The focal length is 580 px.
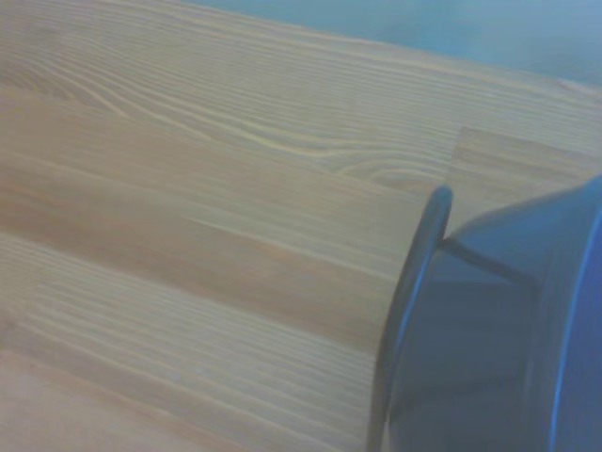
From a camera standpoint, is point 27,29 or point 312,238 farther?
point 27,29

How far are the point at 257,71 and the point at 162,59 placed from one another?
57mm

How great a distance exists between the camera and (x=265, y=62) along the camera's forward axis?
0.323m

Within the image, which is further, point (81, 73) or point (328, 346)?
point (81, 73)

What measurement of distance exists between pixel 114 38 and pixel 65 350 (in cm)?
18.7

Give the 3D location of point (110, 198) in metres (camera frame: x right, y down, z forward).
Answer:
(-0.095, -0.016, 0.294)

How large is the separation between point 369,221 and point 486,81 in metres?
0.101

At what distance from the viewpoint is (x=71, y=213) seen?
292 millimetres

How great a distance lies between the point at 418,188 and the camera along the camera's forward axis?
0.911 feet

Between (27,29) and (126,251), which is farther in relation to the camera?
(27,29)

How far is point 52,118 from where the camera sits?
322mm

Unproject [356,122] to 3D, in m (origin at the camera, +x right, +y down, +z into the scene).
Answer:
(0.029, -0.055, 0.298)

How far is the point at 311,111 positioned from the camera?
305mm

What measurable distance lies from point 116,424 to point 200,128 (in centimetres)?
15.2

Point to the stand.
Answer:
(410, 292)

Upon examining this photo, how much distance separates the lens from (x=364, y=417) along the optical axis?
23.4 cm

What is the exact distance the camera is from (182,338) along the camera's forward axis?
0.257 m

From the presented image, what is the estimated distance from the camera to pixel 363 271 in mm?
262
